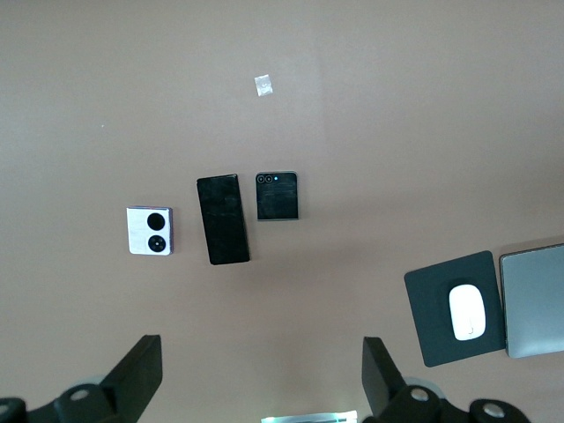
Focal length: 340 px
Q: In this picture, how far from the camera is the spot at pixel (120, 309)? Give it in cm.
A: 64.6cm.
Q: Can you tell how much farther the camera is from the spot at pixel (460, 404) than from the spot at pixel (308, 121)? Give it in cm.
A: 11.1cm.
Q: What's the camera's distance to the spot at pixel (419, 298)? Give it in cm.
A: 62.7cm.
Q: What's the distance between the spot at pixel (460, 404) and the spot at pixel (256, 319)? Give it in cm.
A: 44.5cm.
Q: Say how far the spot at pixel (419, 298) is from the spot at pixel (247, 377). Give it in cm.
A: 36.6cm.
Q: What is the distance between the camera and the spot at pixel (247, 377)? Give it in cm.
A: 67.3cm.
